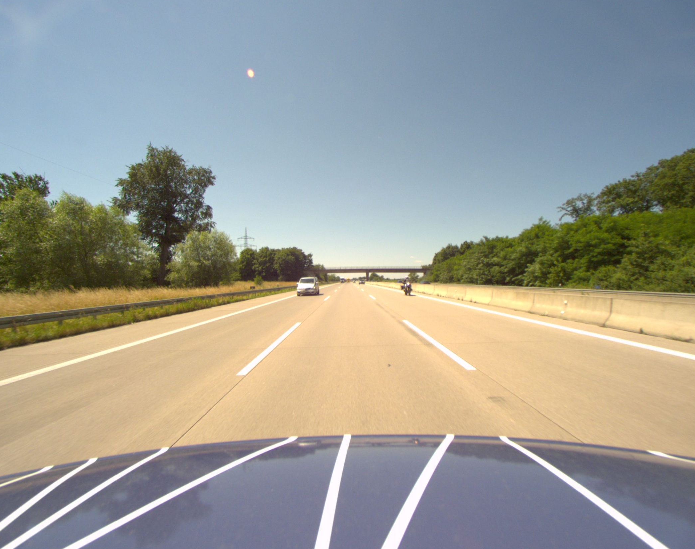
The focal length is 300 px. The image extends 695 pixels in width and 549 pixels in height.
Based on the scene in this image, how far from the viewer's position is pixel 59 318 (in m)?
9.69

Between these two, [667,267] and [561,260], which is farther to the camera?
[561,260]

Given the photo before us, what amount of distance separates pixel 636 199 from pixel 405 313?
3534 inches

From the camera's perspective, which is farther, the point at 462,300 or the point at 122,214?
the point at 122,214

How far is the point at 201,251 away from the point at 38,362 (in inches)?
1340

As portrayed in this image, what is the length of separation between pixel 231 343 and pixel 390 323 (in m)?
5.44

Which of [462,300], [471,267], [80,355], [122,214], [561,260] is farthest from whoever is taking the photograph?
[471,267]

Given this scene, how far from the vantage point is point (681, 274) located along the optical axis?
89.0 feet

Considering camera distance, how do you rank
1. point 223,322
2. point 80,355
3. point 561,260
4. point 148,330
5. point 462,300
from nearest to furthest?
point 80,355 → point 148,330 → point 223,322 → point 462,300 → point 561,260

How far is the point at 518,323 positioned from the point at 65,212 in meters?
33.4

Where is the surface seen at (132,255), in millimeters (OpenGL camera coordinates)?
(-21188, 1810, -29986)

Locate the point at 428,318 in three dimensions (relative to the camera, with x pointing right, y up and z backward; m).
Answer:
(3.21, -1.76, -12.00)

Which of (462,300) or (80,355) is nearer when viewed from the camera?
(80,355)

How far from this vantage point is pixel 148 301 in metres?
16.2

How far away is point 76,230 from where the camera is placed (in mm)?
25774

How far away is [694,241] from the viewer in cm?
3490

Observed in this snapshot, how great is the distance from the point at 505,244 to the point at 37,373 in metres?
67.0

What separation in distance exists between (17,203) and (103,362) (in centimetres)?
2754

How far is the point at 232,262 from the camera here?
4021cm

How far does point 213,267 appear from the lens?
122 feet

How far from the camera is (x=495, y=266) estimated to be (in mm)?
59166

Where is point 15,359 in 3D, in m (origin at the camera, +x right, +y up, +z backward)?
(-7.78, -2.00, -7.07)

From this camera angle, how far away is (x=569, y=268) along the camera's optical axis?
44166 mm
